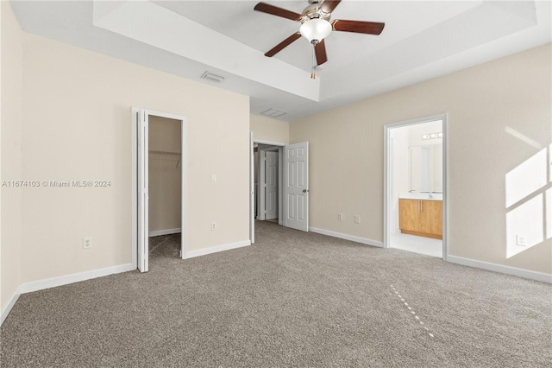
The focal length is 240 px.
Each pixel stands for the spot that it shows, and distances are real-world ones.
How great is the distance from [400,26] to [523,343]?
327cm

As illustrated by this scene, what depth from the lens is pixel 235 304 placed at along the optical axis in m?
2.16

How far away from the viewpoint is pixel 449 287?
99.7 inches

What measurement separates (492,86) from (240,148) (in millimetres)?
3583

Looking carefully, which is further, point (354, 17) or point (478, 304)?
point (354, 17)

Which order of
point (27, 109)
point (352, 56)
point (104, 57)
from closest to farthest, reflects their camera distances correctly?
point (27, 109) < point (104, 57) < point (352, 56)

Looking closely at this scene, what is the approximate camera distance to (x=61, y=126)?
8.50 feet

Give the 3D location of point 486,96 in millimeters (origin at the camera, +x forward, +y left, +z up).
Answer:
(3053, -2687, 1120)

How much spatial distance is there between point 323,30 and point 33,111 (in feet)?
9.86

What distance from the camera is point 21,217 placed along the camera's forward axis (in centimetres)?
239

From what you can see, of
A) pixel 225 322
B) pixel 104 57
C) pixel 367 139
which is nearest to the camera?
pixel 225 322

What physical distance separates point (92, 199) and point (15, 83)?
128cm

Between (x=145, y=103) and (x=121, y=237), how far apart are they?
175cm

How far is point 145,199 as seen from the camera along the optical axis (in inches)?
116

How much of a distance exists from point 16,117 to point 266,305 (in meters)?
2.93

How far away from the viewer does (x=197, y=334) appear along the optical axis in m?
1.73

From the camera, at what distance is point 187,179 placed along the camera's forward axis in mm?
3516

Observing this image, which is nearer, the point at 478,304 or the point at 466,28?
the point at 478,304

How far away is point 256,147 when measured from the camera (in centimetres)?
752

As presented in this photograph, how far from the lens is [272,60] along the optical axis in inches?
143

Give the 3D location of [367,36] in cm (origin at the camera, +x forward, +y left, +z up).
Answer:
(309, -119, 191)

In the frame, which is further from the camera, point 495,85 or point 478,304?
point 495,85

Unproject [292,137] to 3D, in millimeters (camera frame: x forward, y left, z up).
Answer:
(5875, -414, 1136)
